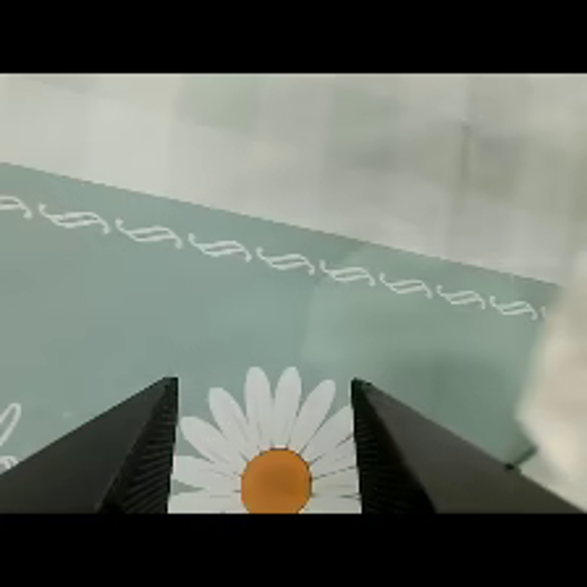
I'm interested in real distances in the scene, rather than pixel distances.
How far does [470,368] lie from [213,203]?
16.6 centimetres

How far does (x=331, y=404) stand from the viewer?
0.323 m

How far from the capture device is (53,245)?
285 millimetres

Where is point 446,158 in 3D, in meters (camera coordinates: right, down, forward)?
(0.093, -0.078, 0.339)

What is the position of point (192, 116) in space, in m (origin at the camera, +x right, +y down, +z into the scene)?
(-0.039, -0.089, 0.300)

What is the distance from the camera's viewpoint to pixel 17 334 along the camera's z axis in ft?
0.922

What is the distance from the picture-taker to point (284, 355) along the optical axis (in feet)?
1.036

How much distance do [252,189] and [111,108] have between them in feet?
0.248

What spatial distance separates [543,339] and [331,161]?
0.527 feet

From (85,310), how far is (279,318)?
0.305 ft

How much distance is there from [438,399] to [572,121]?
0.583ft

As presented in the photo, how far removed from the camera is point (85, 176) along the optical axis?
0.288 m

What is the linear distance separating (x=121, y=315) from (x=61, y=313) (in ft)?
0.088

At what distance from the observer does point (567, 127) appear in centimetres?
36.0

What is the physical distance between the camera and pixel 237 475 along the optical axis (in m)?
0.310

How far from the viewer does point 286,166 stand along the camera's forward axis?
12.35 inches

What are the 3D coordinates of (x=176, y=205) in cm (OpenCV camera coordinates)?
(-4.6, -4.7, 29.9)

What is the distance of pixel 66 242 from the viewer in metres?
0.286
